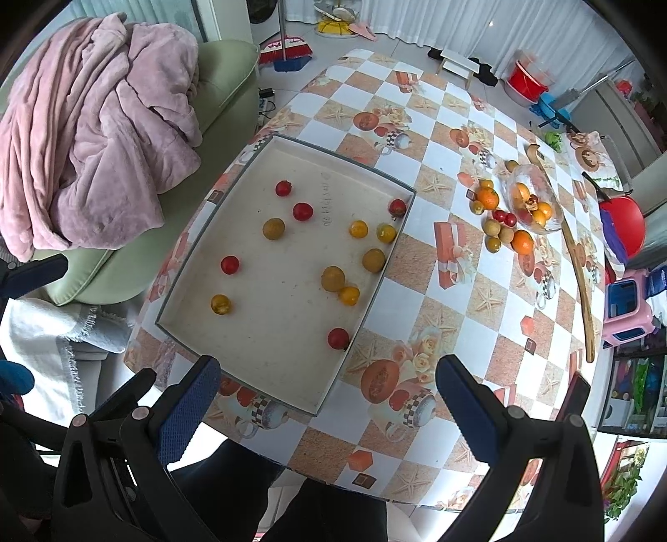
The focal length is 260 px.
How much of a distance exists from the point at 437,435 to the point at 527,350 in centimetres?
18.7

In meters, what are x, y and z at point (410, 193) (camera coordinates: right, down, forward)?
(0.107, -0.117, 0.301)

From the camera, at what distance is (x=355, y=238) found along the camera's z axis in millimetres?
309

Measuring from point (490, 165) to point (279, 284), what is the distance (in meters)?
0.419

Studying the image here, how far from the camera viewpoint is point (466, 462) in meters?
0.251

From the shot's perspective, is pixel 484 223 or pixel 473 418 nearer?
pixel 473 418

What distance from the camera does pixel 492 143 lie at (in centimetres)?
37.3

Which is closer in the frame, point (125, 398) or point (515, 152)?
point (125, 398)

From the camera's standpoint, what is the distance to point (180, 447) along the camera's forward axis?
0.066 metres

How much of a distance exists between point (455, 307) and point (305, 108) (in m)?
0.389

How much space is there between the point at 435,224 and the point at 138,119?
60.7cm

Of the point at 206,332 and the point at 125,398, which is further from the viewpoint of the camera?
the point at 206,332

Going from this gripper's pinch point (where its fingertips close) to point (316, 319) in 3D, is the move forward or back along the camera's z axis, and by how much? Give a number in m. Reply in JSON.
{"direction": "forward", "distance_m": 0.158}

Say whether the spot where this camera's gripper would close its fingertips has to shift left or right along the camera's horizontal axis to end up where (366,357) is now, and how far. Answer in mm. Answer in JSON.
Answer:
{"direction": "right", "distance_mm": 44}

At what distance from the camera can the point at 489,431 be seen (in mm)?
60

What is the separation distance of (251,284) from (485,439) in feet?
0.902

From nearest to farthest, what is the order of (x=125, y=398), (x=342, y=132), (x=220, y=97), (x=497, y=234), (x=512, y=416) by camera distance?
(x=512, y=416) → (x=125, y=398) → (x=497, y=234) → (x=342, y=132) → (x=220, y=97)

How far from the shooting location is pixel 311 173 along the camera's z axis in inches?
12.82

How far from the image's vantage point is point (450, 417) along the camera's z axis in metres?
0.267

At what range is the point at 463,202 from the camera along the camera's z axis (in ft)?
1.101

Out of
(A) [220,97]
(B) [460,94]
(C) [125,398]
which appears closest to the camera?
(C) [125,398]

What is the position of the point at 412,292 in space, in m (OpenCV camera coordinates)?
(0.105, 0.009, 0.303)

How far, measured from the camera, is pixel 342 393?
27.5 centimetres

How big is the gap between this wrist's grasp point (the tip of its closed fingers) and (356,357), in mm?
166

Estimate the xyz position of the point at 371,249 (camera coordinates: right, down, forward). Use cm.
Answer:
(5.2, -4.0, 29.2)

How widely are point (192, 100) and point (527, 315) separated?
89.0 centimetres

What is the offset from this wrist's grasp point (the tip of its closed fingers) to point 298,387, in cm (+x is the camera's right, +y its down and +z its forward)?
(-3.4, 8.0, 14.3)
